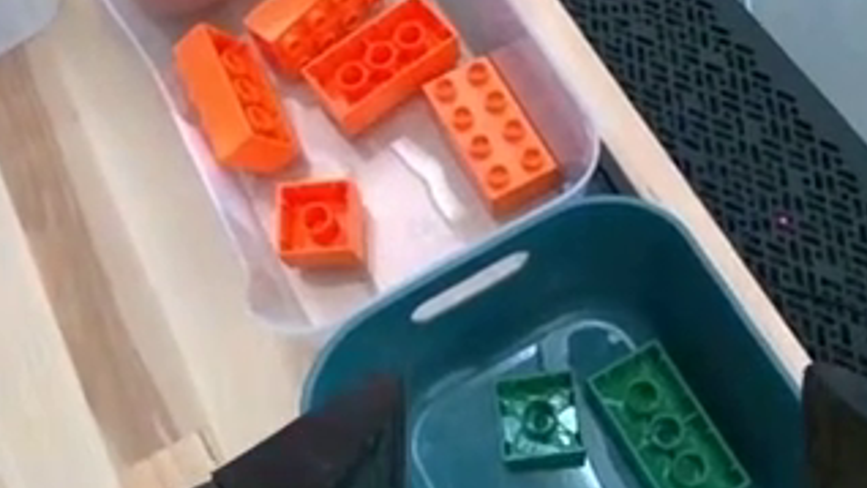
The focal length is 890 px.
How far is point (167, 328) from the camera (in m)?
0.386
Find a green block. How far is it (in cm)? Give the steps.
Location: (677, 448)
Edge pixels: (631, 456), (704, 412)
Size in pixels = √((704 - 631)² + (456 - 412)²) = 85 px
Actual size ≈ 3.3 cm
Depth = focal length · actual size / size in pixels = 890 · 3.3 / 85 = 34.6 cm
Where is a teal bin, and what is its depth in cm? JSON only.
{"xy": [592, 284], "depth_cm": 35.6}
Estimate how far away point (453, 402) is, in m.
0.364
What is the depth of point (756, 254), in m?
0.670
